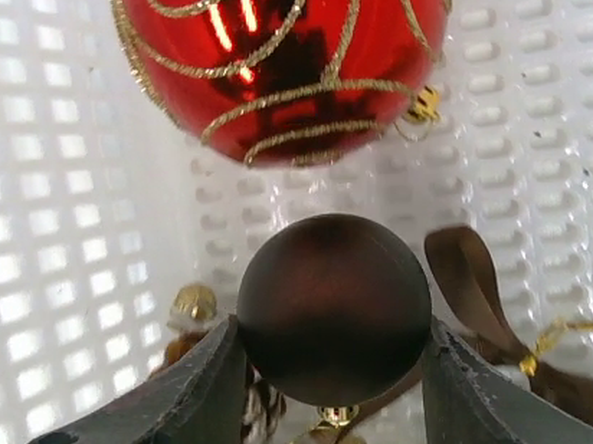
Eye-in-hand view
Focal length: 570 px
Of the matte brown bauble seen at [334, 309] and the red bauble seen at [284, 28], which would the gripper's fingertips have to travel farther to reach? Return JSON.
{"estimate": "red bauble"}

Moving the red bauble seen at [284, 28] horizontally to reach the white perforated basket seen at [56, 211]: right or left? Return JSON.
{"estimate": "left"}

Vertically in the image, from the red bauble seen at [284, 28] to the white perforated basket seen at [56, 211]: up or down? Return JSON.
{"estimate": "down"}

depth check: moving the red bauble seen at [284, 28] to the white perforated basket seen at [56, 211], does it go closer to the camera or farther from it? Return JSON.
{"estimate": "farther"}

